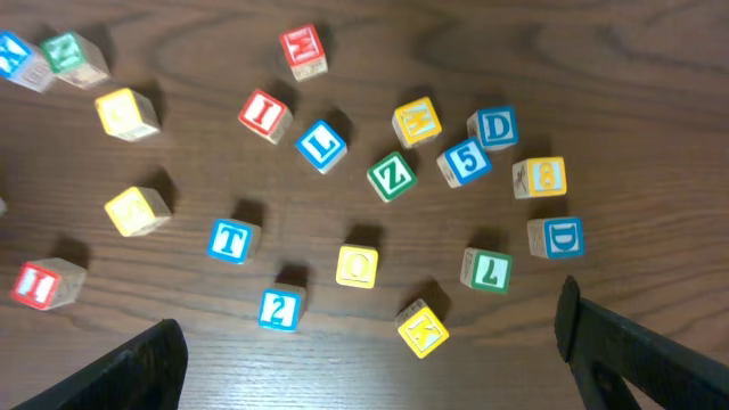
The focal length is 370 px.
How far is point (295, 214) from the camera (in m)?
0.323
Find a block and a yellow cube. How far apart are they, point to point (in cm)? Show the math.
Block: at (422, 329), depth ~ 29.0 cm
Yellow cube: at (125, 108), depth ~ 29.1 cm
Gap across the image ~ 29.3 cm
Depth gap = 29.1 - 29.0 = 0.1 cm
Distance = sqrt(gap across the image**2 + depth gap**2) = sqrt(29.3**2 + 0.1**2) = 29.3 cm
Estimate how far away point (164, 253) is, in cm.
32.0
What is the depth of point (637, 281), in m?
0.326
